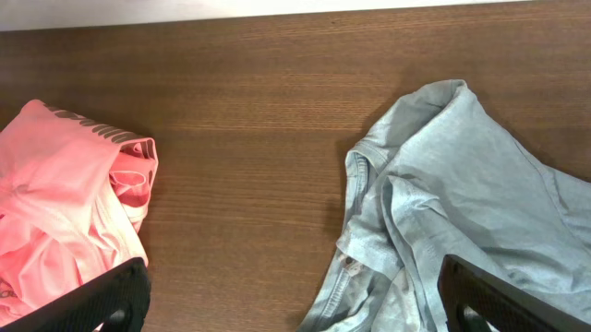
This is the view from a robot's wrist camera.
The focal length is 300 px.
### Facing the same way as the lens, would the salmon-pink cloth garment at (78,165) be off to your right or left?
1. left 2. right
1.

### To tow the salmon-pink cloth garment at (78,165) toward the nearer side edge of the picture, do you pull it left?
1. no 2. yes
2.

